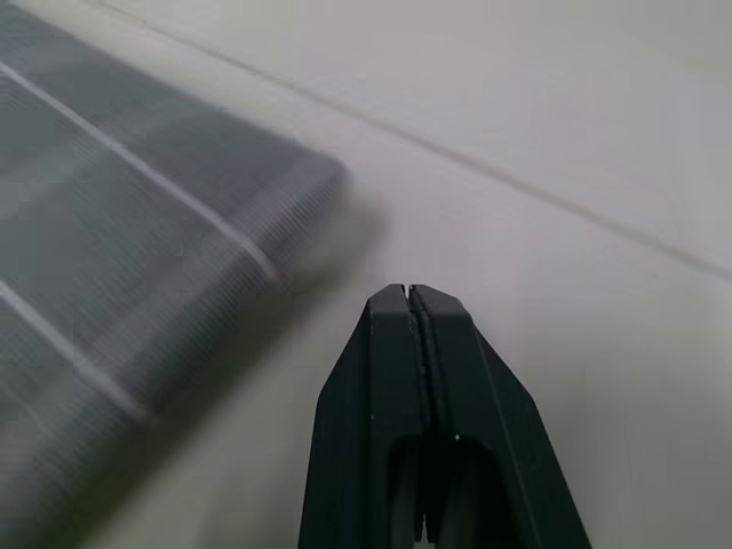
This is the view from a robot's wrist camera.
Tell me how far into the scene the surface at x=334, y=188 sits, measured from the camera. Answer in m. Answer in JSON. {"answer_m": 0.118}
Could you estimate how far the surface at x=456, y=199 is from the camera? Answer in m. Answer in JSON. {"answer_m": 0.149}
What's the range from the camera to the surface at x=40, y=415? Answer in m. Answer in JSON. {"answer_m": 0.081}
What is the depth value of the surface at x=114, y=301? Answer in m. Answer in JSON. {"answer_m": 0.094}
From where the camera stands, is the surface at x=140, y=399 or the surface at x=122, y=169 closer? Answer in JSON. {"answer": "surface at x=140, y=399"}
